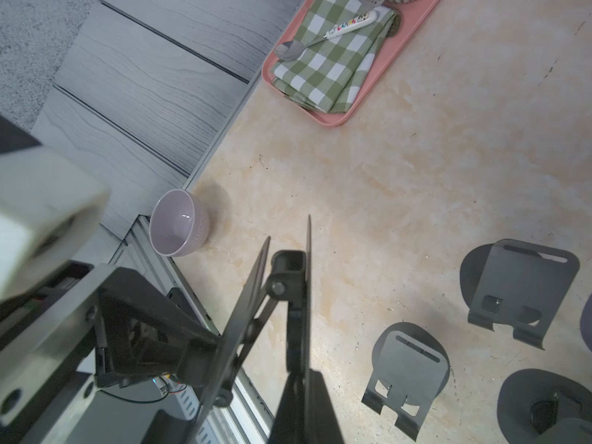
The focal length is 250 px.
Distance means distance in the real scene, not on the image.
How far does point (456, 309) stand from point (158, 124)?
0.59 m

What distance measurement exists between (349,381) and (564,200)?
0.31 meters

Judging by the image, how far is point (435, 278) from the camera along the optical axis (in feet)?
0.96

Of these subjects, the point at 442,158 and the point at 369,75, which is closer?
the point at 442,158

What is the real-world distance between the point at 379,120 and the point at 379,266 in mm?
200

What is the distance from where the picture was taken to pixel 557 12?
0.959 feet

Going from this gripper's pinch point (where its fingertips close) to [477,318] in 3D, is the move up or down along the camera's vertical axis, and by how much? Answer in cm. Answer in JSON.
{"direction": "down", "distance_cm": 3.3}

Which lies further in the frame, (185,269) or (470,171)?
(185,269)

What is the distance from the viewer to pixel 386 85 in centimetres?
37.5

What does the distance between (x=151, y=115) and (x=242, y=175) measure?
21.3 cm

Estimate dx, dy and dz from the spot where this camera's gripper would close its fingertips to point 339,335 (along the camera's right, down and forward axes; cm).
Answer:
(5.5, 9.0, 24.0)

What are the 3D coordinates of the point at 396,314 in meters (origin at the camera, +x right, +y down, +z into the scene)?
(0.128, 0.110, 0.304)

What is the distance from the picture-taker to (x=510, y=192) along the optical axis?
27.5 cm

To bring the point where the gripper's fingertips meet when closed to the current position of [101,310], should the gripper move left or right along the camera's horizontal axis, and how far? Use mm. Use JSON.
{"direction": "left", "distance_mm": 97}

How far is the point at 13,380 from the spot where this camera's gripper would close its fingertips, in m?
0.10

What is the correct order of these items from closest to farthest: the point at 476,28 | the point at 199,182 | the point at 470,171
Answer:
the point at 470,171
the point at 476,28
the point at 199,182

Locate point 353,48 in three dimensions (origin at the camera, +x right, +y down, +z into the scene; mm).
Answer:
(89, -246, 389)

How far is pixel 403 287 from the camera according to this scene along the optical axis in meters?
0.31

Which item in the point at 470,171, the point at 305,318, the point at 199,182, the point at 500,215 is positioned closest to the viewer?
the point at 305,318

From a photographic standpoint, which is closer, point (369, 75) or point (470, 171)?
point (470, 171)

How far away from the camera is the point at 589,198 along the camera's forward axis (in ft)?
0.80

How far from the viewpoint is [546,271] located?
0.20 meters

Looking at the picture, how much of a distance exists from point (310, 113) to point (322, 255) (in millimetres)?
226

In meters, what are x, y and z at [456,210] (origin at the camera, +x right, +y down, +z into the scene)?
(0.197, -0.012, 0.298)

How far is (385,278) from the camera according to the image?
0.32 metres

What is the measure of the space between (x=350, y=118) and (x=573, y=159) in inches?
10.48

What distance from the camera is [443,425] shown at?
10.17 inches
